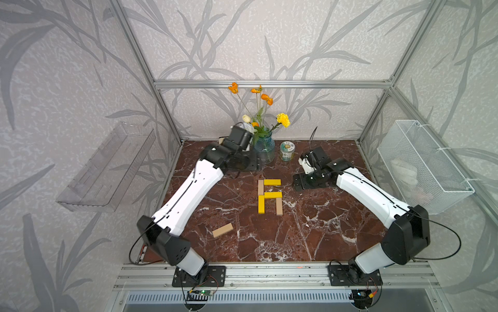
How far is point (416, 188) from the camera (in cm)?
75.3
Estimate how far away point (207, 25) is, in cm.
78.8
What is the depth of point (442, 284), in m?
0.73
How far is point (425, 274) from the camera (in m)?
0.77
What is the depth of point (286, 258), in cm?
79.5
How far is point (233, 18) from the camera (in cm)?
77.1
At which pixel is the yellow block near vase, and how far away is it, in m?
(266, 182), 1.032 m
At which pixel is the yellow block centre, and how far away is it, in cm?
(268, 194), 97.7 cm
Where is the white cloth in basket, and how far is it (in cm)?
(407, 174), 77.6 cm
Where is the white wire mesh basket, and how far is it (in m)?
(417, 170), 0.778 m
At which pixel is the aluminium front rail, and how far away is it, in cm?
(279, 275), 76.6 cm
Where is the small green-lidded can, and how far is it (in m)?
(287, 148), 1.079 m
